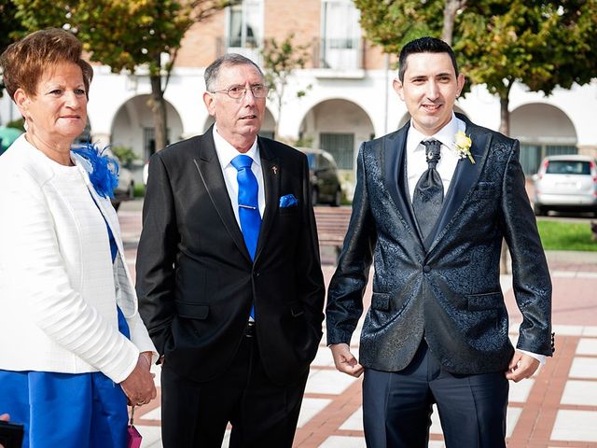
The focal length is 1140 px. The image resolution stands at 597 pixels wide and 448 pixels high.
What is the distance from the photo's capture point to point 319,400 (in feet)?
25.8

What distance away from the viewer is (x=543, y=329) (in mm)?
4070

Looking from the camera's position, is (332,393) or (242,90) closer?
(242,90)

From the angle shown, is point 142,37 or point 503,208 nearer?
point 503,208

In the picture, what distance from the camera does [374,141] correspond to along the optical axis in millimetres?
4352

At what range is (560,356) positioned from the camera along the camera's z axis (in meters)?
9.69

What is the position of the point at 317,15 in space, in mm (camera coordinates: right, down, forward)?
(724, -7895, 43344)

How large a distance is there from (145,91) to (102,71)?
1.99 meters

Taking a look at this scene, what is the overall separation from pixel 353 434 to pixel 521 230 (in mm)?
3138

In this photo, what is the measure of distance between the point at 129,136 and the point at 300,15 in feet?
29.0

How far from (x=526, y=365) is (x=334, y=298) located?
2.54 ft

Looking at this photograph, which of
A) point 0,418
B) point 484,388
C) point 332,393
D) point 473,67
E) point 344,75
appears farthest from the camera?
point 344,75

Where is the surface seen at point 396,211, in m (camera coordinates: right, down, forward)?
(0.36, -0.05, 4.15)

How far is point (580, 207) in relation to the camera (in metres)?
29.8

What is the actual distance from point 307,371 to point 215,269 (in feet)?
1.86

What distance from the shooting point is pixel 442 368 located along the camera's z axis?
4051 millimetres

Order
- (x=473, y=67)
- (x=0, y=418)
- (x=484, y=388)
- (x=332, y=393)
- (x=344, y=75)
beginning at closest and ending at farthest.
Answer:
(x=0, y=418) < (x=484, y=388) < (x=332, y=393) < (x=473, y=67) < (x=344, y=75)

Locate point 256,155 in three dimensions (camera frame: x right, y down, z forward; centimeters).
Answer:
(-17, -27, 459)

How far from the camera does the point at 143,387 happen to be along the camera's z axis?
11.5 ft

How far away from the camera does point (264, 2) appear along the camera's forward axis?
143 ft

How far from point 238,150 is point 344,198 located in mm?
30361

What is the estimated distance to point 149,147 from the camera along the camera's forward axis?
46.5 metres

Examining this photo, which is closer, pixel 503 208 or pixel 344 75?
pixel 503 208
